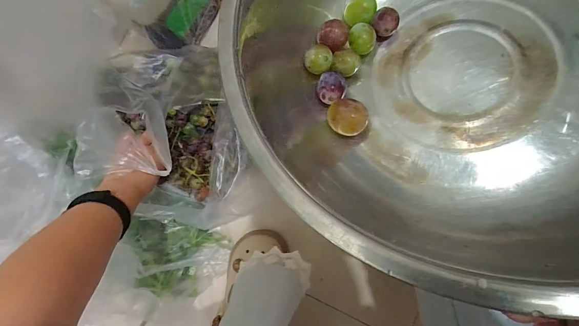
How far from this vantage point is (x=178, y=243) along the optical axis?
0.58 m

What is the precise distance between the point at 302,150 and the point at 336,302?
460 millimetres

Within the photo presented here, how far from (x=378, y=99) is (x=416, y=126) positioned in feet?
0.13

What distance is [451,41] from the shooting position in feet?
0.79

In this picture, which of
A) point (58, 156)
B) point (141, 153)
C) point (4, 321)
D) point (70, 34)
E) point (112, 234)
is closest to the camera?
point (4, 321)

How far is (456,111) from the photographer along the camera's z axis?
0.23 metres

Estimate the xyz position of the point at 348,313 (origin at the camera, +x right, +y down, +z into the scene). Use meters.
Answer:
(0.120, 0.305, 0.596)

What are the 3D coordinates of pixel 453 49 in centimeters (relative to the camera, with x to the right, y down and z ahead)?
(13.3, -9.2, 24.0)

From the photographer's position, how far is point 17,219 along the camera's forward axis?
17.19 inches

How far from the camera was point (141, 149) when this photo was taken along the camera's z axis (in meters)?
0.43

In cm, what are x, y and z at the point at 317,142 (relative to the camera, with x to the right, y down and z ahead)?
(2.5, -1.8, 25.7)

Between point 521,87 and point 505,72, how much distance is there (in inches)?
0.61

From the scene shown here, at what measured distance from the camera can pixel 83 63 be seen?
61.3 centimetres

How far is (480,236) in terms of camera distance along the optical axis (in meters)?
0.18

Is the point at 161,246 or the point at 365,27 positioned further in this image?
the point at 161,246

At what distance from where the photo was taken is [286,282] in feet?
0.97

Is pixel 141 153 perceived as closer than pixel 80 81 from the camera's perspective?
Yes

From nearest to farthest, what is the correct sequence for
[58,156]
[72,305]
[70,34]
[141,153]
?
[72,305] → [141,153] → [58,156] → [70,34]

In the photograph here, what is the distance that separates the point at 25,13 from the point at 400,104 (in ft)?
1.96

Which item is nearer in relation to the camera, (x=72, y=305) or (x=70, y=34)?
(x=72, y=305)

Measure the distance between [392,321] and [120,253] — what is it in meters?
0.51

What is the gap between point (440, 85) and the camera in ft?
0.78
